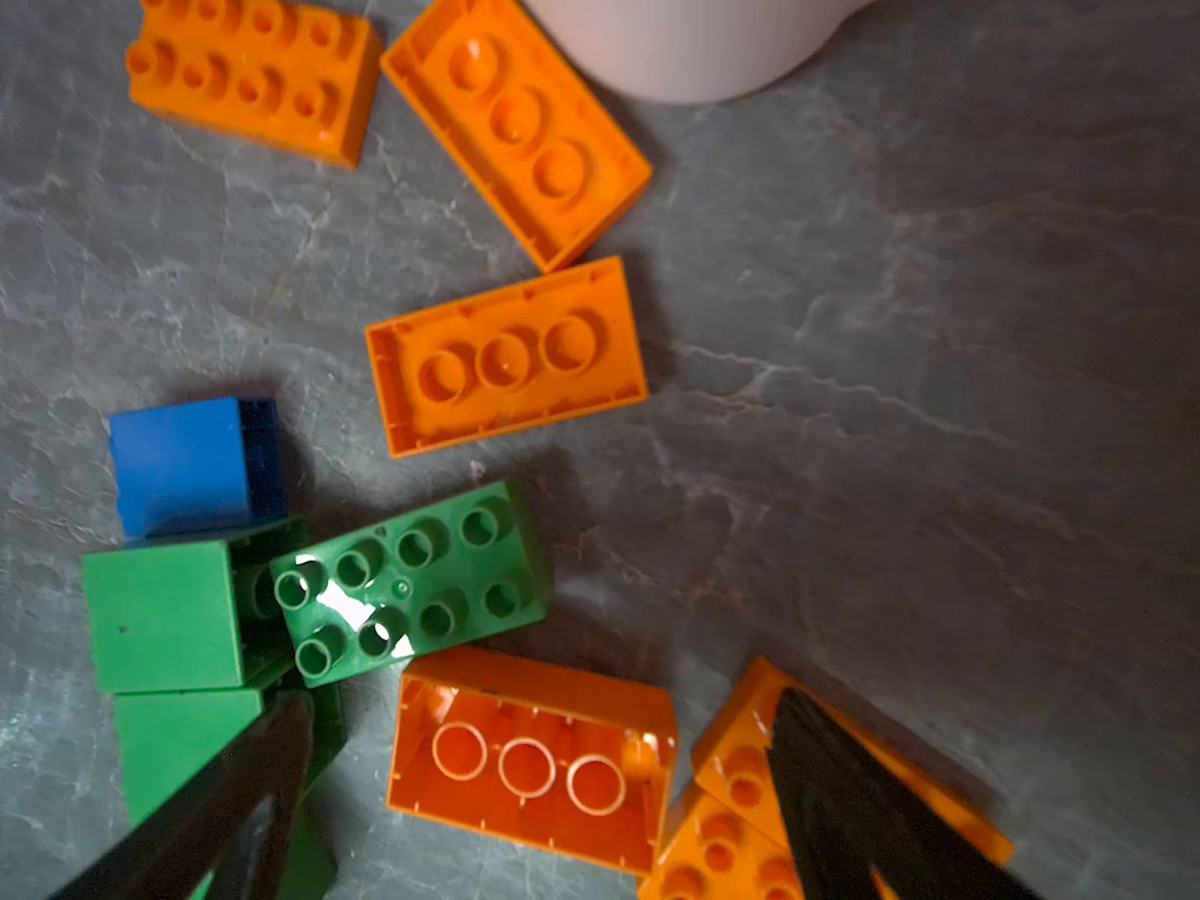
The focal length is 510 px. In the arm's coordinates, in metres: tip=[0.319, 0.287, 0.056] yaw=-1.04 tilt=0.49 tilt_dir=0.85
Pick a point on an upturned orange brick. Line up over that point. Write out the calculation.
Upturned orange brick: pixel (531, 768)
Spot straight below the gripper: (553, 637)
Offset right in the image ≈ -0.004 m
Offset up in the image ≈ -0.022 m
Image right, in the arm's axes = (cos(yaw), sin(yaw)) = (cos(-1.04), sin(-1.04)) = (0.506, -0.862)
Image up, in the arm's axes = (-sin(yaw), cos(yaw)) = (0.862, 0.506)
Move = offset right × image right + offset up × image up = -0.004 × (0.506, -0.862) + (-0.022) × (0.862, 0.506) = (-0.021, -0.008) m
Goal = tip + move = (0.319, 0.287) + (-0.021, -0.008) = (0.298, 0.279) m
Distance to move = √((-0.021)² + (-0.008)²) = 0.022 m
Already lined up (within 0.02 m)? 0.022 ≥ 0.02, so no
